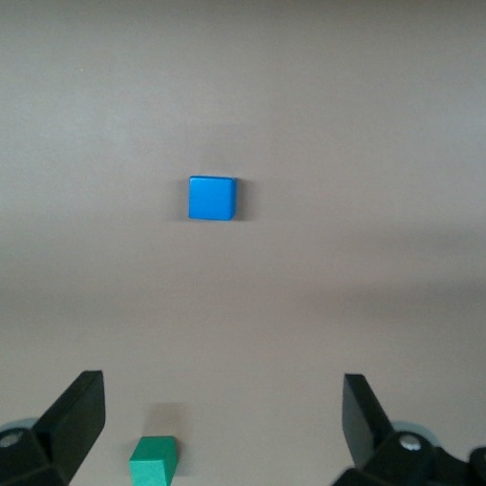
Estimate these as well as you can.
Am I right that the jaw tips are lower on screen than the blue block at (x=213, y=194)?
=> yes
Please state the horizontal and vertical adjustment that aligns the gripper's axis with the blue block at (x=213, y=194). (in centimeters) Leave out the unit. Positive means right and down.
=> -3.3, -7.1
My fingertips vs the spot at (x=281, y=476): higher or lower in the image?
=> higher
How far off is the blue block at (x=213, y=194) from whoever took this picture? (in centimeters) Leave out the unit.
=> 46.0
